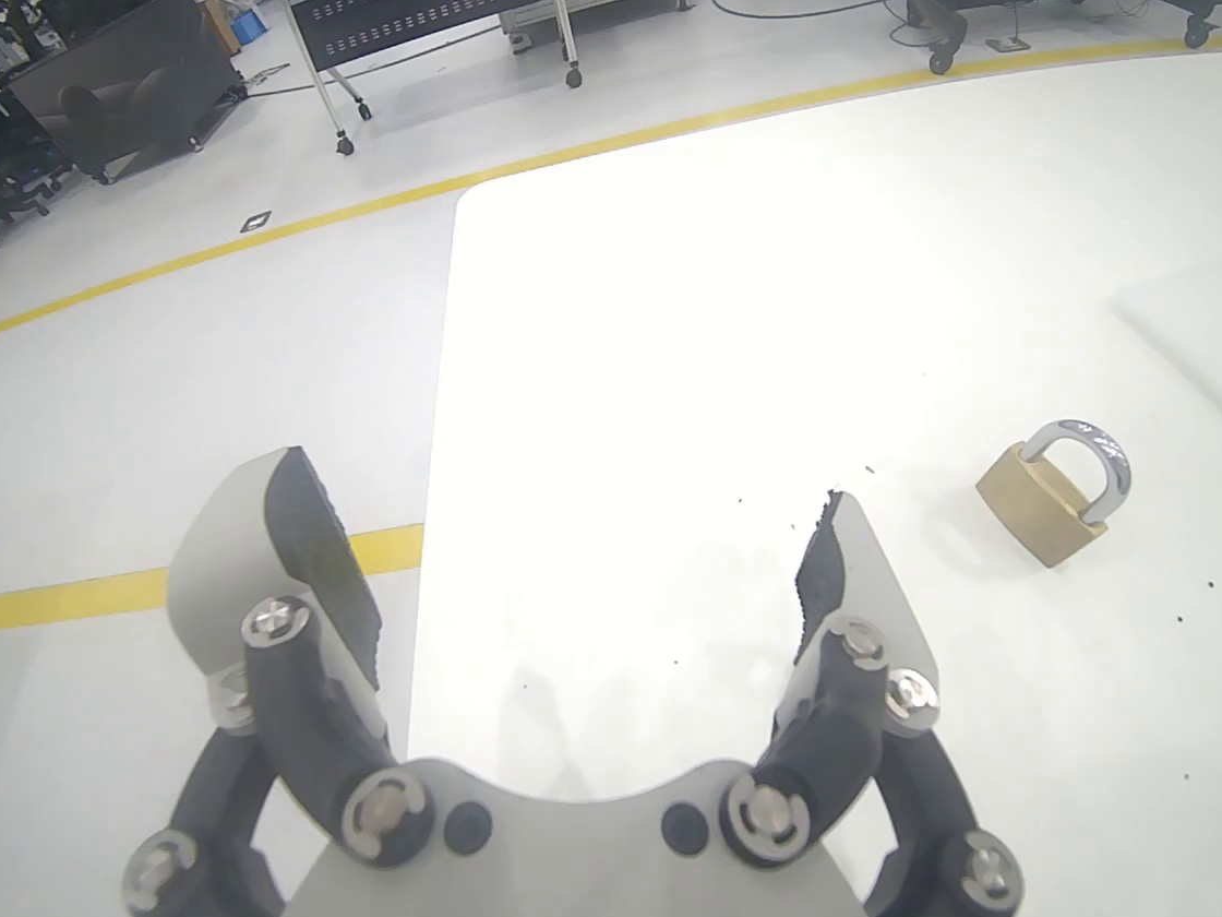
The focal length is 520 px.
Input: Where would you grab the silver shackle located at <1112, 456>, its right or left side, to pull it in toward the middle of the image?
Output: left
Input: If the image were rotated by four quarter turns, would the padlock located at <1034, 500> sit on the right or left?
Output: right
